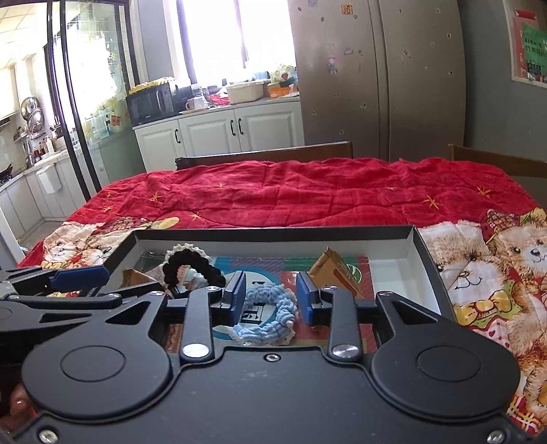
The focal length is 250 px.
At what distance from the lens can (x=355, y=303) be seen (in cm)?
8.1

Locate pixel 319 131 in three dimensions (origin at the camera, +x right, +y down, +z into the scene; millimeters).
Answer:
(243, -425, 1234)

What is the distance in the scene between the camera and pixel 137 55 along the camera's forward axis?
1.75 m

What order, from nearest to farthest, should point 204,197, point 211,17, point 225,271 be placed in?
point 225,271
point 204,197
point 211,17

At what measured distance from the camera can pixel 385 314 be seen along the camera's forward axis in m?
0.07

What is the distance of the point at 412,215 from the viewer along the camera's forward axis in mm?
295

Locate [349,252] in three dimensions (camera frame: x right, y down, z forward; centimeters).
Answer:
(7.7, 3.8, 24.2)

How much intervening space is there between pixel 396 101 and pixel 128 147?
2.05m

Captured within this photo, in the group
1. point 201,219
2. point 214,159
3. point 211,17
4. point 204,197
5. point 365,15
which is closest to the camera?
point 201,219

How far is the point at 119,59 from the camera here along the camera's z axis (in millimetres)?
1640

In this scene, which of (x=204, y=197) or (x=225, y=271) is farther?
(x=204, y=197)

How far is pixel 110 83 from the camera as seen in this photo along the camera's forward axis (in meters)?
1.62

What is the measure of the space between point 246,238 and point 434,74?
1.30 metres

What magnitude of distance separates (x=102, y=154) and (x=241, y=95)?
117.8 centimetres

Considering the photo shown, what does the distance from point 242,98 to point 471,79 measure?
1.49 m

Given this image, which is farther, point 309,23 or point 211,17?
point 211,17

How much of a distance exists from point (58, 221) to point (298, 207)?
3.35m

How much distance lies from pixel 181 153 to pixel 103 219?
1536mm

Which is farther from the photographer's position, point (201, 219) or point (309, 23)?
point (309, 23)

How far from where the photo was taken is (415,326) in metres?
0.06

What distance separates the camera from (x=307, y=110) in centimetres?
119.1

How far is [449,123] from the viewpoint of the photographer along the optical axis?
1.04 meters

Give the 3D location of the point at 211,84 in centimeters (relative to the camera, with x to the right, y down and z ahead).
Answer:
(-48.2, -103.9, 181.2)
